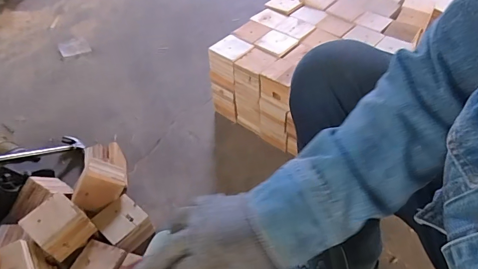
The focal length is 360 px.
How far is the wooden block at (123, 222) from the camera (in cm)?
83.7
